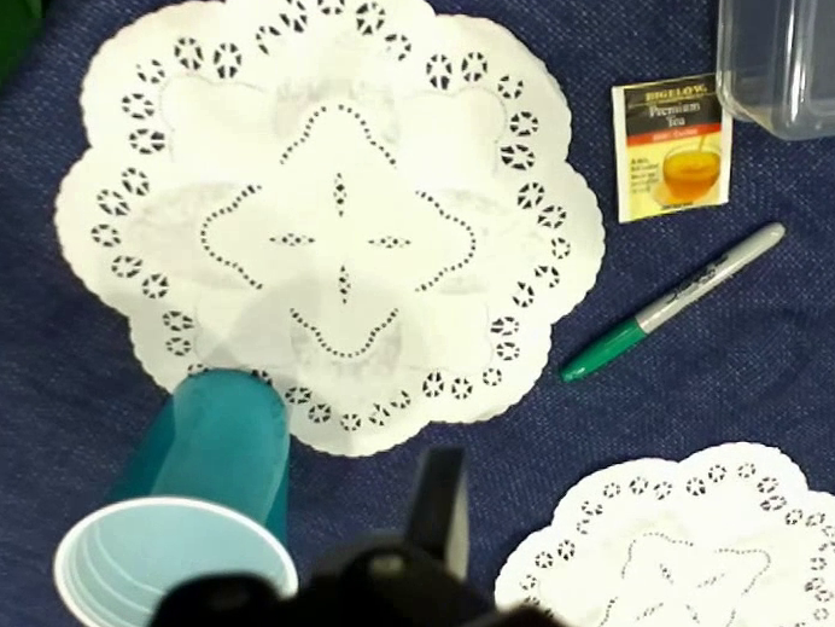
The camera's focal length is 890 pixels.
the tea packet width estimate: 56 millimetres.
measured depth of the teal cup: 368 millimetres.
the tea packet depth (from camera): 411 millimetres.
